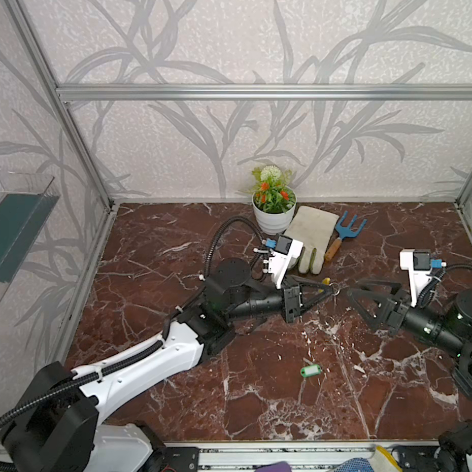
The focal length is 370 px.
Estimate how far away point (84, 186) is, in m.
1.15
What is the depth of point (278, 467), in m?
0.77
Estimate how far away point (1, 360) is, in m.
0.80
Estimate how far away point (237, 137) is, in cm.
110.9
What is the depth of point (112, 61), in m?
0.93
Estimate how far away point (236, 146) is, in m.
1.13
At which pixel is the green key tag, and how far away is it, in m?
(308, 371), 0.879 m
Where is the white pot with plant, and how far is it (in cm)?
(274, 198), 102.8 cm
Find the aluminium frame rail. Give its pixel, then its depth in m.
(65, 91), 0.959 m
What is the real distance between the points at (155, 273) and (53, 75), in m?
0.57
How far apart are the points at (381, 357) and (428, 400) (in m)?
0.13
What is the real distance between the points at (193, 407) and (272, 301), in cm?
37.4
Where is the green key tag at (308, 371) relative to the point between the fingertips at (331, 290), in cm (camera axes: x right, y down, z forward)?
-2.2, 22.0, 19.0
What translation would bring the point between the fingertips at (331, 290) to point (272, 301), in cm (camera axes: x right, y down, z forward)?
-10.9, 1.2, -4.6
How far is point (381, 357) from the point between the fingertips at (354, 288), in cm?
32.2
